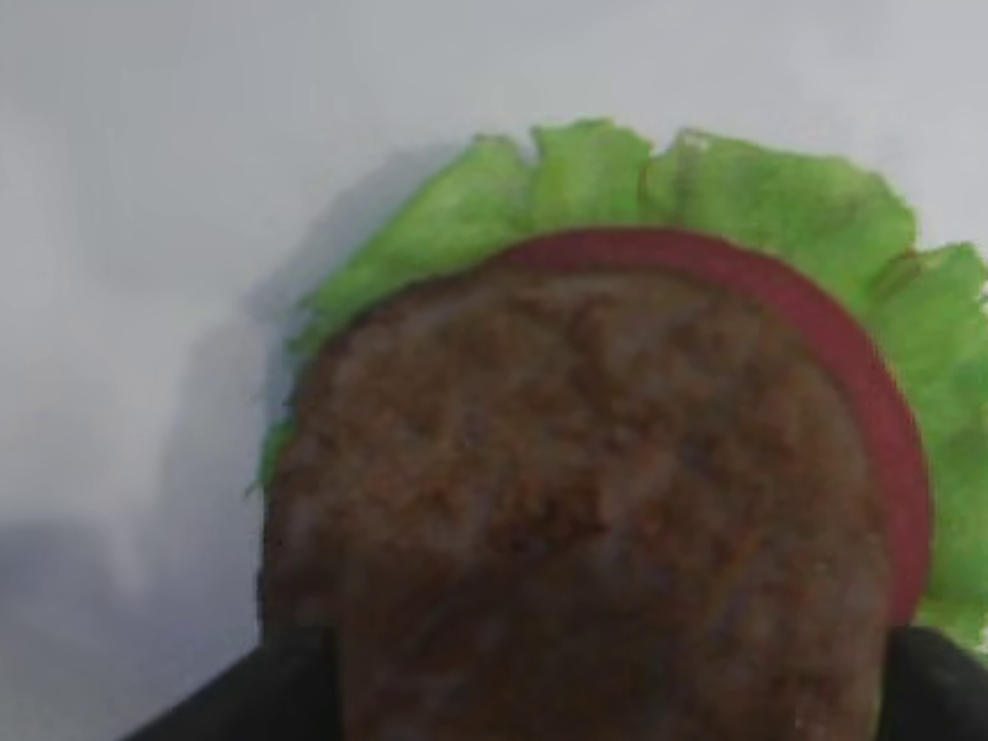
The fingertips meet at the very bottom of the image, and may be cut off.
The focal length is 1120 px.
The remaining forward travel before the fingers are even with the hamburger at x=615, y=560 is 32 mm.
